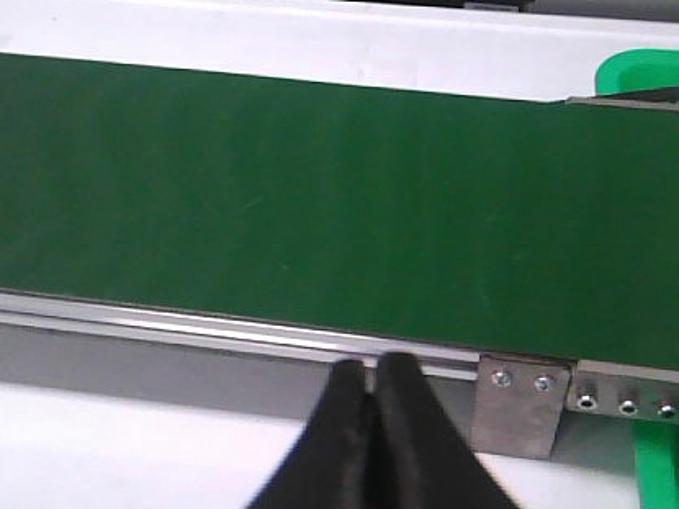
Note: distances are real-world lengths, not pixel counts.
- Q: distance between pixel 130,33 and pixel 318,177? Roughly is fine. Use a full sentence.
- The distance from pixel 130,33 to pixel 318,177 is 26 centimetres.
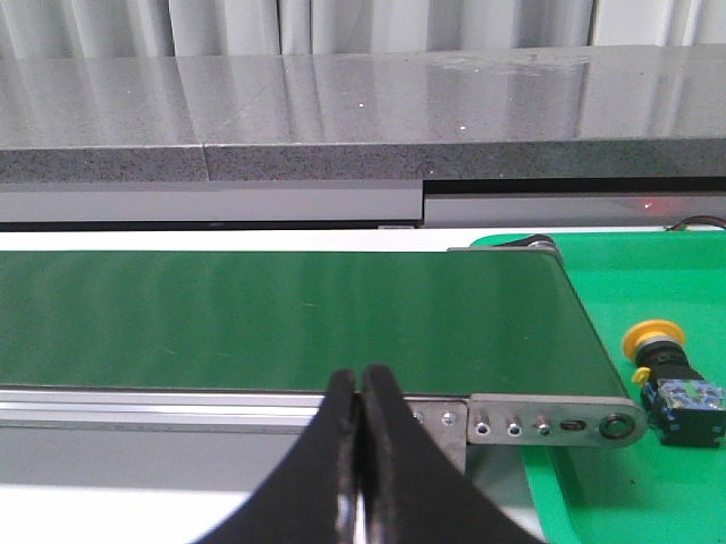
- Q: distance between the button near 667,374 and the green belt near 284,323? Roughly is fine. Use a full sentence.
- The distance from the button near 667,374 to the green belt near 284,323 is 23 centimetres.
